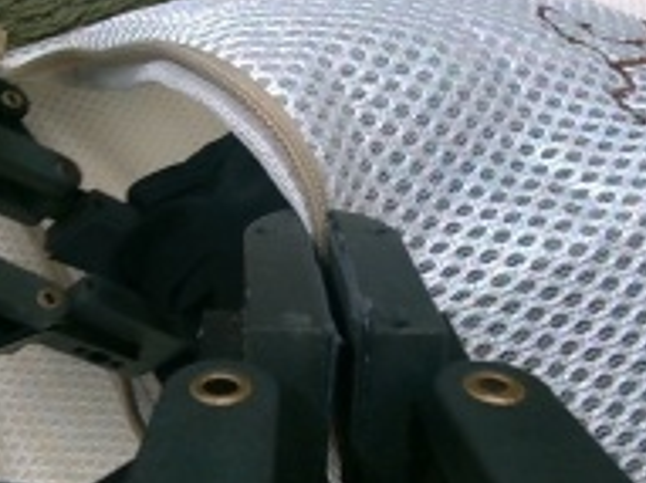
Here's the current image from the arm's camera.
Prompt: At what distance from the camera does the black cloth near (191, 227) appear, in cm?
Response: 17.7 cm

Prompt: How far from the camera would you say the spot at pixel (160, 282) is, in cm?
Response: 17.6 cm

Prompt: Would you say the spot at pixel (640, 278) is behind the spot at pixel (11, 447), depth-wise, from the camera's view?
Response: Nope

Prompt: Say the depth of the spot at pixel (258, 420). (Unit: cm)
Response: 6.7 cm

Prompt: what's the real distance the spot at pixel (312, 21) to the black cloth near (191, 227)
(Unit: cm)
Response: 5.6 cm

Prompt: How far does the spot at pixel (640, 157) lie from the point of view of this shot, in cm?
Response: 16.5 cm

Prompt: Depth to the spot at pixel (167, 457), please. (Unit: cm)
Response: 6.2 cm

